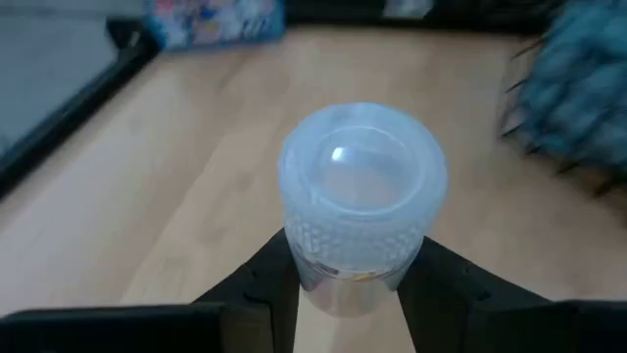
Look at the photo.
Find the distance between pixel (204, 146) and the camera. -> 0.294 metres from the camera.
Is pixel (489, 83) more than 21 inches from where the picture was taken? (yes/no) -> no
